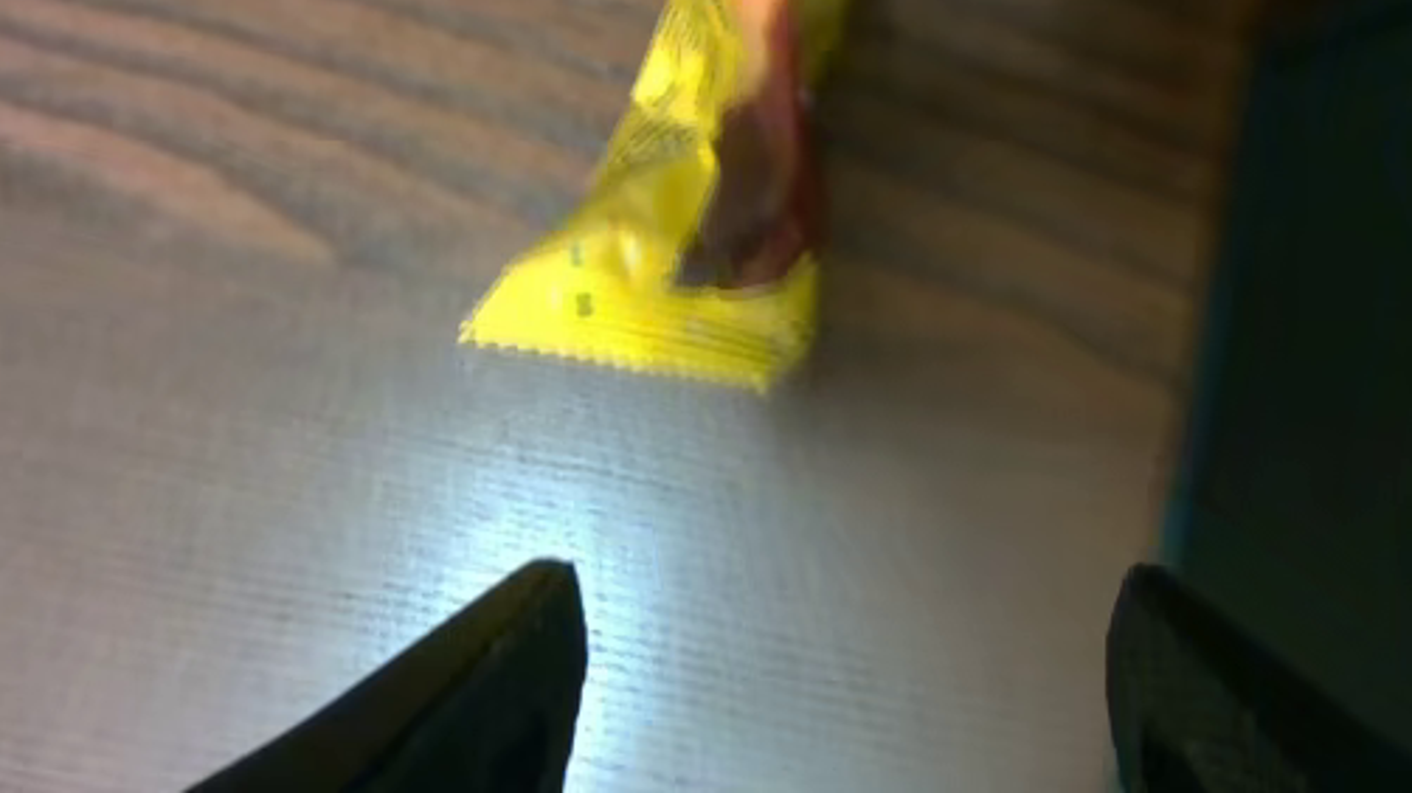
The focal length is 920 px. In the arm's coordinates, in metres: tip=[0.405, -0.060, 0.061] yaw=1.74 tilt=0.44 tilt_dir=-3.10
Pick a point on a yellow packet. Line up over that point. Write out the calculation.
Yellow packet: at (668, 285)
Spot straight below the gripper: (810, 463)
Offset right in the image ≈ -0.021 m
Offset up in the image ≈ 0.033 m
Image right, in the arm's axes = (cos(yaw), sin(yaw)) = (cos(1.74), sin(1.74)) = (-0.168, 0.986)
Image up, in the arm's axes = (-sin(yaw), cos(yaw)) = (-0.986, -0.168)
Move = offset right × image right + offset up × image up = -0.021 × (-0.168, 0.986) + 0.033 × (-0.986, -0.168) = (-0.029, -0.026) m
Target = tip + move = (0.405, -0.060) + (-0.029, -0.026) = (0.376, -0.086) m
Length of the move = √((-0.029)² + (-0.026)²) = 0.039 m
Lined up before moving (within 0.02 m)? 0.039 ≥ 0.02, so no
